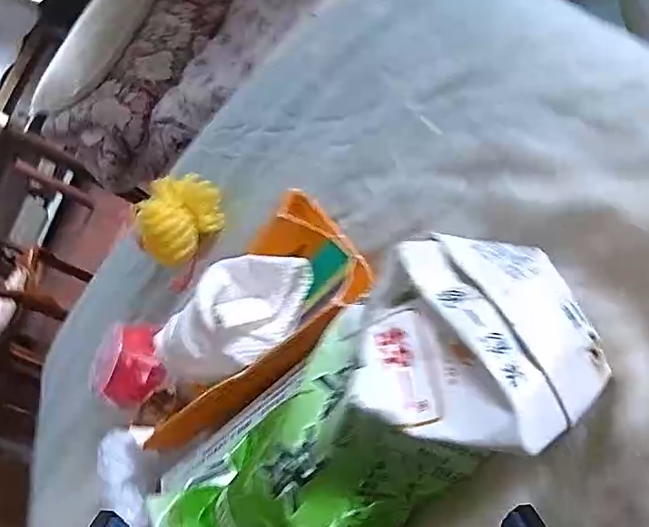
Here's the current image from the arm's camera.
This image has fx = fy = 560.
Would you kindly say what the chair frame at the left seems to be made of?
The chair frame seems to be made of wood.
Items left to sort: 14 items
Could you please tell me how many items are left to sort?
There are 14 items left to sort.
How big is the depth gap between the orange box at (x=286, y=324) and the spot at (x=311, y=457)? A rough figure will do. Tell me briefly.
The orange box at (x=286, y=324) is 6 cm farther back.
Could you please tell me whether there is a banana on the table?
No, there is no banana on the table.
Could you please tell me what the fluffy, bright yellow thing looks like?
A bundle of yellow yarn
